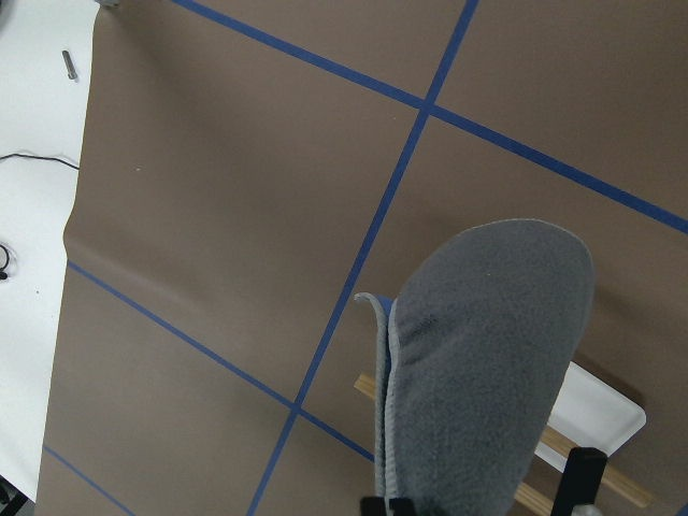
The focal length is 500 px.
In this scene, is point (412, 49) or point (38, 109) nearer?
point (412, 49)

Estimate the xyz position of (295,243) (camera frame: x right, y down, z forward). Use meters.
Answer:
(-0.057, -0.015, 0.565)

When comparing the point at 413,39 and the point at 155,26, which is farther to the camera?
the point at 155,26

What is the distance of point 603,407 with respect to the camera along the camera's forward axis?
0.478 metres

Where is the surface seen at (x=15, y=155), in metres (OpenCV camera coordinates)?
(-0.569, -0.175, 0.855)

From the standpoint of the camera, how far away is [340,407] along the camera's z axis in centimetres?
60.6

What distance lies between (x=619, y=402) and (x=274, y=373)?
1.264ft

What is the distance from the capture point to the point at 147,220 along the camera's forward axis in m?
0.641

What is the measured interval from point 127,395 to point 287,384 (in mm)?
294

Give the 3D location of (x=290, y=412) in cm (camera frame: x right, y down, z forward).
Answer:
(-7.0, 20.1, 64.0)

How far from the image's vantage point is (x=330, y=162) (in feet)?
1.705

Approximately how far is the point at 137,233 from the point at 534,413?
58.8 cm

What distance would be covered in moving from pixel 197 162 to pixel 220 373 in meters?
0.280

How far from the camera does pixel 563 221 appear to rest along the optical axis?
44.7 cm

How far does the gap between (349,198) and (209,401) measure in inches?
14.52

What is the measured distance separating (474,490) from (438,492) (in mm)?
13

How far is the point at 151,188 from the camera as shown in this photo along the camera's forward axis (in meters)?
0.625

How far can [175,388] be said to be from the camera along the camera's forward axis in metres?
0.712

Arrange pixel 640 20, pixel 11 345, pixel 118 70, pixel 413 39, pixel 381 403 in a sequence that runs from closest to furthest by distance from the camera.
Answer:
1. pixel 381 403
2. pixel 640 20
3. pixel 413 39
4. pixel 118 70
5. pixel 11 345

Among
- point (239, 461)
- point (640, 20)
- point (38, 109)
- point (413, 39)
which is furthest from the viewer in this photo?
point (38, 109)

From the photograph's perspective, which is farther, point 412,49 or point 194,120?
point 194,120

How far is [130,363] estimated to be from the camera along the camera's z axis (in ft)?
2.408

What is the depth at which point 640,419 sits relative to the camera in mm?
467
